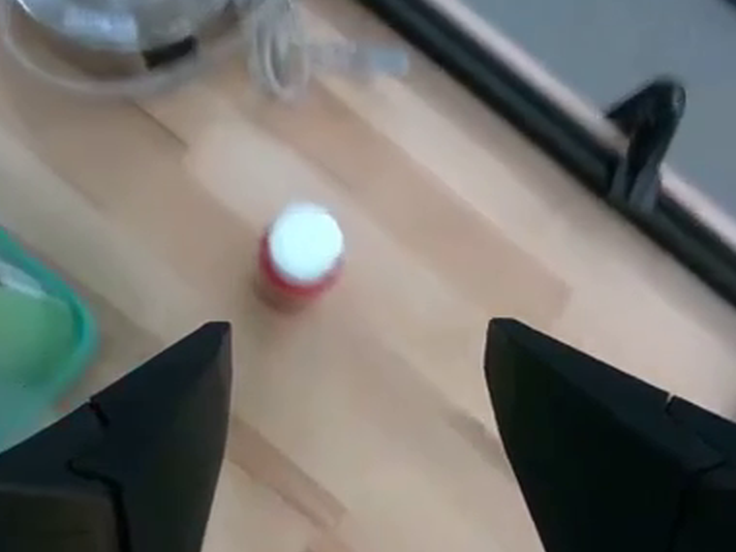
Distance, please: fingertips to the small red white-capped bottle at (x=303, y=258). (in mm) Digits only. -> 120
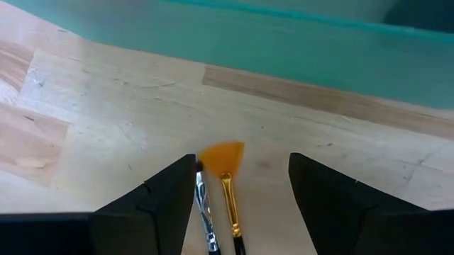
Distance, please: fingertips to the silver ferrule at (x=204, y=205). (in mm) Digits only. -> 38
